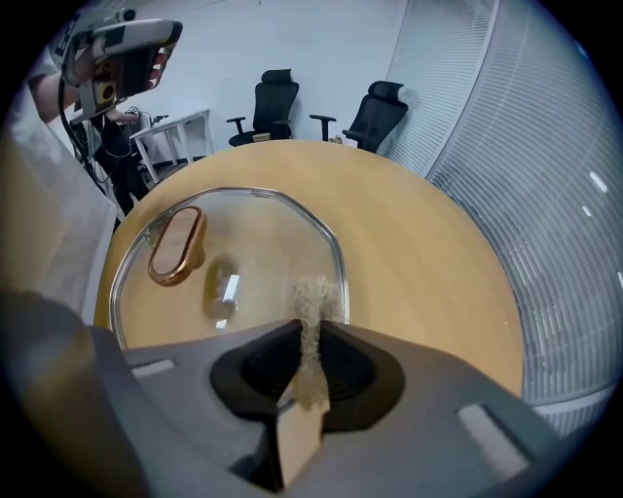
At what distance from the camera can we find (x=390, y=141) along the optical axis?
1036 millimetres

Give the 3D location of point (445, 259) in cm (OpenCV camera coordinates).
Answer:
(25.6, 2.3, 22.8)

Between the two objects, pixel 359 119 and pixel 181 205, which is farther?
pixel 359 119

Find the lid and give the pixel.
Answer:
[244, 233]

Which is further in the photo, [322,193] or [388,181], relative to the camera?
[388,181]

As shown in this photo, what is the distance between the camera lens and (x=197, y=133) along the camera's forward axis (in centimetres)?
137.0

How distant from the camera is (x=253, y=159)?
32.3 centimetres

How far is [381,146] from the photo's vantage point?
112.0 centimetres

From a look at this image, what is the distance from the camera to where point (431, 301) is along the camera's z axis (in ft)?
0.568

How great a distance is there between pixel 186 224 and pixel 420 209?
430mm

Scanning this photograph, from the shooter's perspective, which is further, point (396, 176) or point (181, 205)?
point (396, 176)

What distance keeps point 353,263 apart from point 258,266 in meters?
0.120

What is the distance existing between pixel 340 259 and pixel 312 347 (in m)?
0.112

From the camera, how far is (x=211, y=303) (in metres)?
0.131

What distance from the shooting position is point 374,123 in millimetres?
951

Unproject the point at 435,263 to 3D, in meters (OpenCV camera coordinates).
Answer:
(0.218, 0.028, 0.217)

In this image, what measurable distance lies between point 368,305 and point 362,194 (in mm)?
230

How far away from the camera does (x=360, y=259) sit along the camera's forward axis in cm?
19.6

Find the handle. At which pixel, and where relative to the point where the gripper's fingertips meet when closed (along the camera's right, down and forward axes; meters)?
(175, 244), offset (-0.097, -0.055, -0.019)
